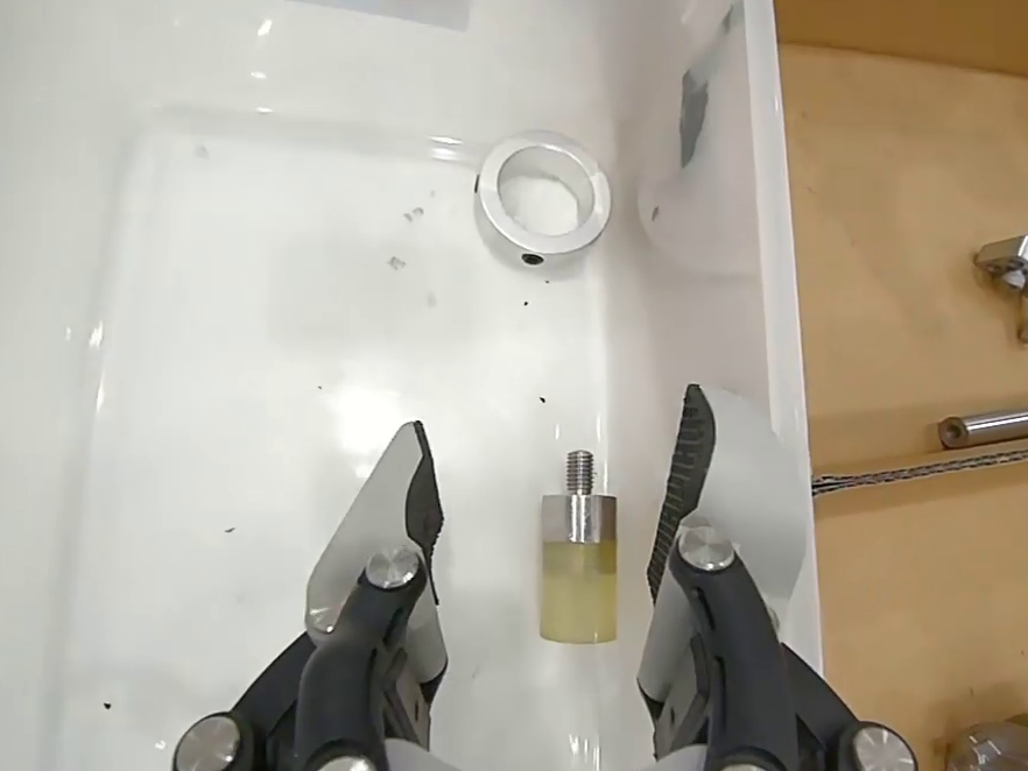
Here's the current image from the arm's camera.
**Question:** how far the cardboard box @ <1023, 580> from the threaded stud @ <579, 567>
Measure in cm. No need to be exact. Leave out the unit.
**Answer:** 21

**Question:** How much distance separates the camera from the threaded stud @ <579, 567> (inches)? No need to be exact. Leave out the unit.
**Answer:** 7

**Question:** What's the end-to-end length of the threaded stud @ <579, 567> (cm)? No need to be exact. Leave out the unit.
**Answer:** 6

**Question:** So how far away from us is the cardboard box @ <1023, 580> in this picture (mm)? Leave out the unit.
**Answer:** 242

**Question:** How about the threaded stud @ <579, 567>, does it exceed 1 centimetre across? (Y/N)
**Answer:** Y

